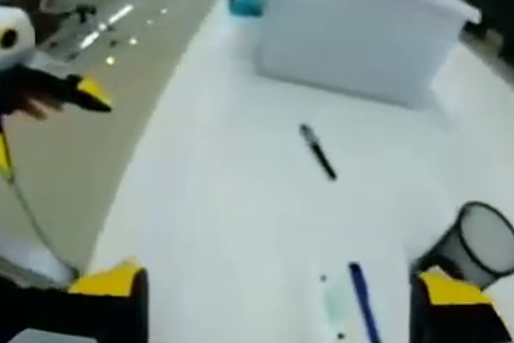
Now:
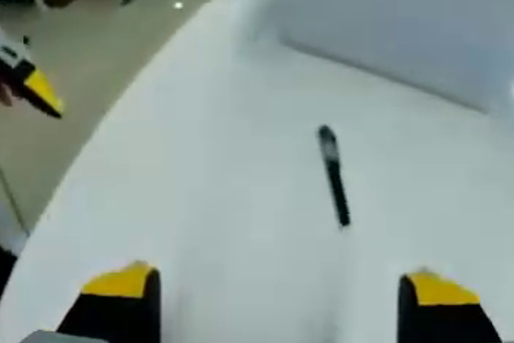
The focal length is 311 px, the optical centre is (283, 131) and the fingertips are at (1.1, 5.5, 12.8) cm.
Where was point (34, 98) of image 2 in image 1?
[86, 101]
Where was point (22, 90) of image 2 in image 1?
[74, 94]
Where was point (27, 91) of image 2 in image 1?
[79, 95]
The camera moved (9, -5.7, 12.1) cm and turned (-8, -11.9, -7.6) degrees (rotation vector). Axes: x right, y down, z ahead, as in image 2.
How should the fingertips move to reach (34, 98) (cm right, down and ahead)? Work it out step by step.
Match in image 1: (86, 101)
Lens distortion: too large to triangulate
Depth ≈ 19.6 cm
Right of the camera ≈ -20.7 cm
Down from the camera ≈ -2.7 cm
From the fingertips = (right, down, depth) − fingertips = (-20.7, -2.7, 19.6) − (1.1, 5.5, 12.8) = (-21.8, -8.2, 6.8) cm
If I closed now, would that point be between the fingertips? no
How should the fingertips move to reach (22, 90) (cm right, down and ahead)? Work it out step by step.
Match in image 1: (74, 94)
Lens distortion: too large to triangulate
Depth ≈ 19.4 cm
Right of the camera ≈ -22.2 cm
Down from the camera ≈ -3.5 cm
From the fingertips = (right, down, depth) − fingertips = (-22.2, -3.5, 19.4) − (1.1, 5.5, 12.8) = (-23.3, -9.0, 6.6) cm
If I closed now, would that point be between the fingertips? no
